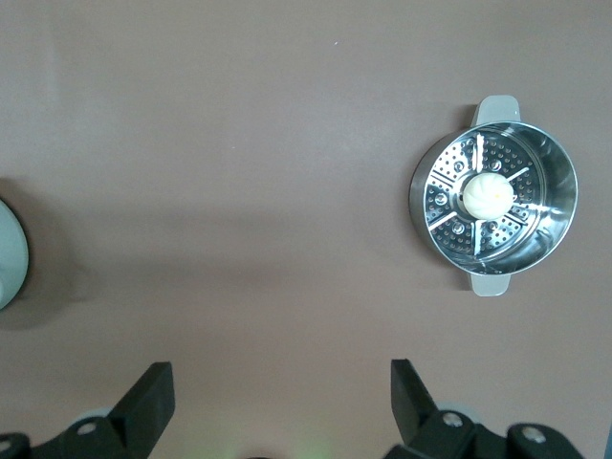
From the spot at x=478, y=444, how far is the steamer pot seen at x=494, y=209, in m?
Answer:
0.569 m.
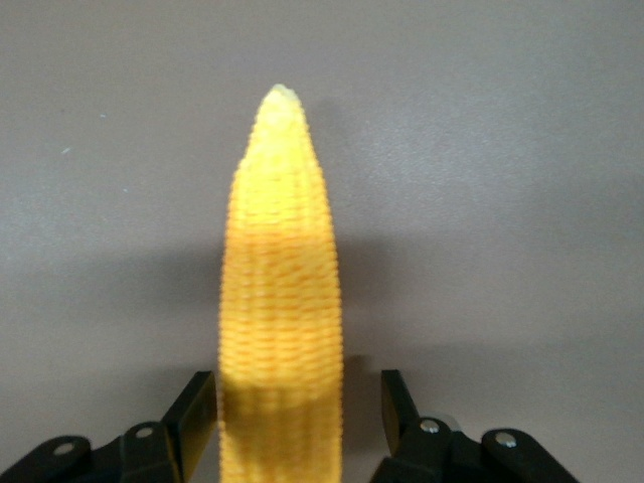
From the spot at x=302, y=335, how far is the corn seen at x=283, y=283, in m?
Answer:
0.019 m.
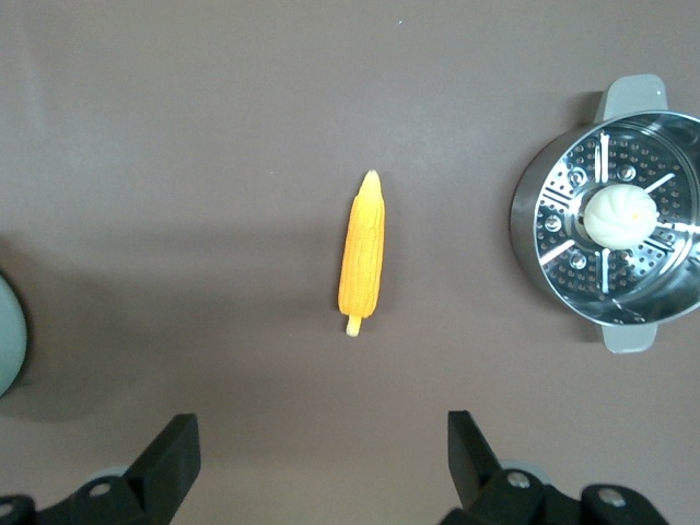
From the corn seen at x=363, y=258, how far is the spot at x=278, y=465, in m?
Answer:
0.336 m.
